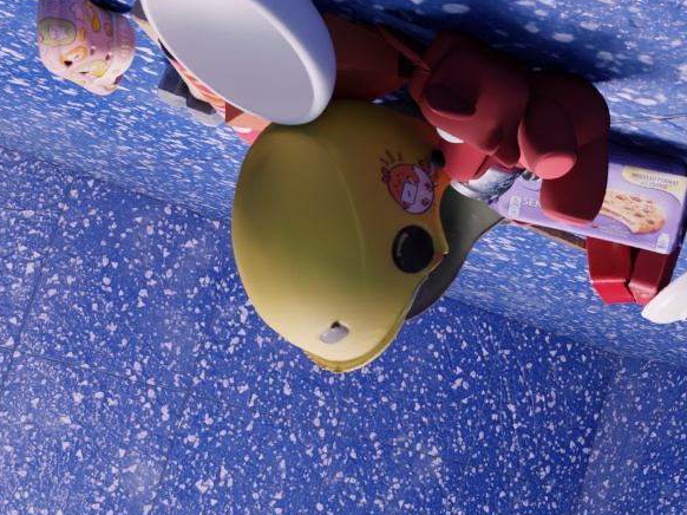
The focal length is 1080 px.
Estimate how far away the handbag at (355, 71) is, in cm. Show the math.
Opposite edges: (225, 120), (416, 56)
True size across the view ≈ 18.5 cm
Size in the image = √((416 - 225)² + (120 - 56)²) = 201 px
Distance from the camera = focal length × true size / size in the image = 1080 × 18.5 / 201 = 99.4 cm
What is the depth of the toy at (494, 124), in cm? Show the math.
Opposite edges: (381, 33), (609, 117)
True size across the view ≈ 19.9 cm
Size in the image = √((609 - 381)² + (117 - 33)²) = 243 px
Distance from the camera = focal length × true size / size in the image = 1080 × 19.9 / 243 = 88.4 cm
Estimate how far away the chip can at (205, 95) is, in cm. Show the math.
Opposite edges: (168, 58), (267, 126)
True size across the view ≈ 12.3 cm
Size in the image = √((267 - 168)² + (126 - 58)²) = 120 px
Distance from the camera = focal length × true size / size in the image = 1080 × 12.3 / 120 = 110.7 cm
